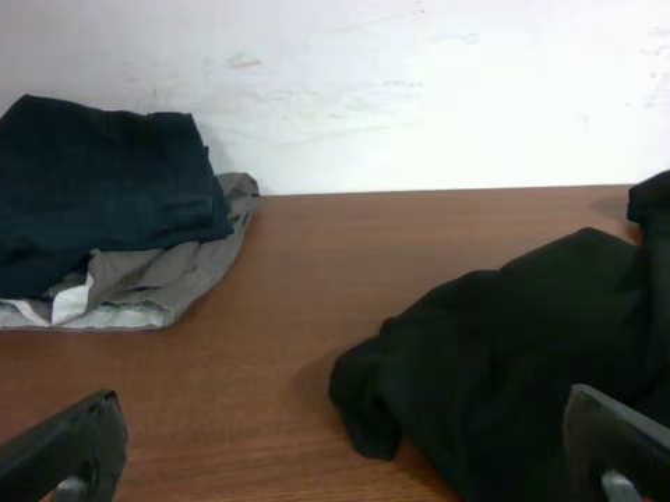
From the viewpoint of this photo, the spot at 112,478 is 9.1 cm away.
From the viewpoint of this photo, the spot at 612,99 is 59.3 cm away.
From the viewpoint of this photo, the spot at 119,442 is 9.5 cm away.
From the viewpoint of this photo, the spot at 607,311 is 36.2 cm away.
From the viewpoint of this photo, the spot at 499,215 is 56.3 cm away.
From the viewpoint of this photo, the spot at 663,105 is 60.2 cm away.
